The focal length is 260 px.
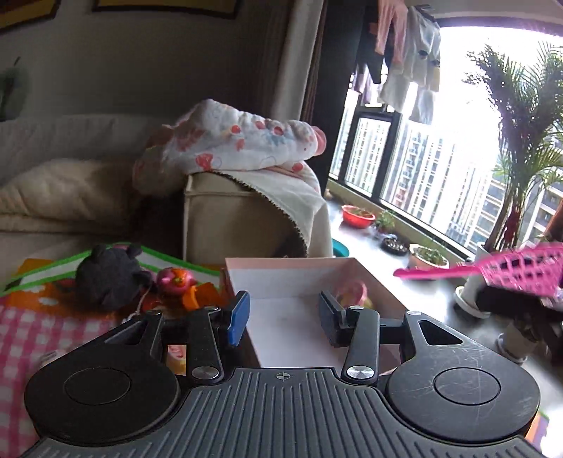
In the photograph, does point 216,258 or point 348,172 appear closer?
point 216,258

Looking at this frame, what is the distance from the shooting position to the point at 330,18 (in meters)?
0.722

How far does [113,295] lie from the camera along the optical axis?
233mm

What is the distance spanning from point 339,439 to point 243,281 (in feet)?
0.960

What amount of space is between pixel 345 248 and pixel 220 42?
1.275 meters

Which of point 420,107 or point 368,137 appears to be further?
point 368,137

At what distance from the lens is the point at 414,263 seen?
1.770 metres

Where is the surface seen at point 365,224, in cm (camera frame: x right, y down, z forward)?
(76.7, -7.6, 236.6)

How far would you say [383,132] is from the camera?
2.632 m

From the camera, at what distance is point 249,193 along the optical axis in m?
0.404

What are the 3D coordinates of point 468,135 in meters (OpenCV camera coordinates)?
(1.549, -0.805, 1.686)

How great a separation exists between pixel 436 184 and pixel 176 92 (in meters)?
2.181

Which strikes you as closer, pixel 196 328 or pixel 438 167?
pixel 196 328

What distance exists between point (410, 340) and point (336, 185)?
321.8cm

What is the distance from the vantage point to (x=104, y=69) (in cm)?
75.7

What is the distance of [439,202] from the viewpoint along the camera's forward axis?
208.0 cm

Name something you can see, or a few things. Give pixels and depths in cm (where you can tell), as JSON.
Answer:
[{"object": "floral blanket", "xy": [228, 148], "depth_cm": 45.0}, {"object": "dark plush", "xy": [105, 278], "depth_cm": 23.2}, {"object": "basket", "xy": [520, 271]}, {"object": "play mat", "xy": [21, 317]}, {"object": "orange toy", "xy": [197, 296], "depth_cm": 27.2}, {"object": "red apple toy", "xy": [174, 277], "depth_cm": 27.8}]

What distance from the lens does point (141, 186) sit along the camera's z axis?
0.465m
